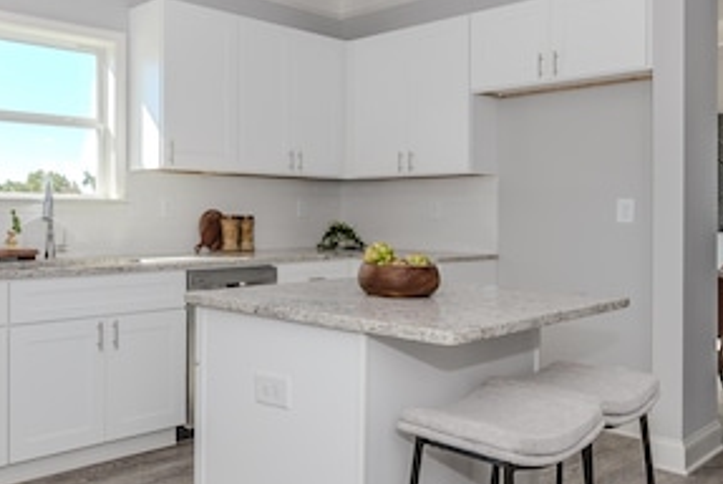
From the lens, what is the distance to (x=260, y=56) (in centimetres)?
450

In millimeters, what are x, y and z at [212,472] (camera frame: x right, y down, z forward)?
(-462, 702, 2348)

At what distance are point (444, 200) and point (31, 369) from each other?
2866 mm

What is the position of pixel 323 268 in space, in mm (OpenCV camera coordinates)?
(-232, 144, 4335)

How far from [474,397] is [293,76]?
305 cm

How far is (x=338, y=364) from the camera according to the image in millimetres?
1977

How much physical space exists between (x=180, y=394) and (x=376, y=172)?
200 cm

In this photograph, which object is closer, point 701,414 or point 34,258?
point 34,258

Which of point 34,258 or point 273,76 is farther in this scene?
point 273,76

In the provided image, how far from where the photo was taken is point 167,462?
3471 mm

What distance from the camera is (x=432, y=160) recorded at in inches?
187

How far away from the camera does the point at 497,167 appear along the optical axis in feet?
15.9

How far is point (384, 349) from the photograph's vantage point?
1969 mm

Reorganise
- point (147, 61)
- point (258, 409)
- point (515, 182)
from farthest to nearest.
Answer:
1. point (515, 182)
2. point (147, 61)
3. point (258, 409)

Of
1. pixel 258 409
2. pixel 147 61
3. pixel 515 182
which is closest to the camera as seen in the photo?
pixel 258 409

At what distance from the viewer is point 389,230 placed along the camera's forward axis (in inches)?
209

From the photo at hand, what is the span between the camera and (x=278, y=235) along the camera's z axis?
5.10 metres

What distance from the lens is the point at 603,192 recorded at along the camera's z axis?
4458 millimetres

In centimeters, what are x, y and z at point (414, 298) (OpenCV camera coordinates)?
(14, 16, 230)

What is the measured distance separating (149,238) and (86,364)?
44.9 inches

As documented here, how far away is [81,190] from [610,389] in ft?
9.14

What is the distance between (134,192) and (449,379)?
8.28 ft

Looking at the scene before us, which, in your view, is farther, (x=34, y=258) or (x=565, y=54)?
(x=565, y=54)
